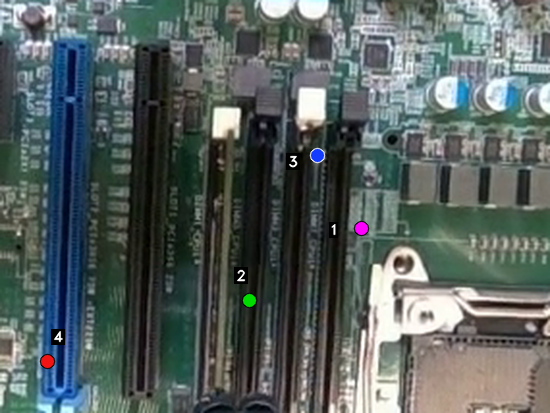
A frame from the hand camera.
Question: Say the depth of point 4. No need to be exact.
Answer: about 0.19 m

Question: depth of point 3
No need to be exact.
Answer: about 0.20 m

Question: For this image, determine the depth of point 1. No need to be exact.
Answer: about 0.21 m

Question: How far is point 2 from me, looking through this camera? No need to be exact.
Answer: about 0.20 m

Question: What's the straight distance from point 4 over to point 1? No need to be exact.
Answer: about 0.09 m

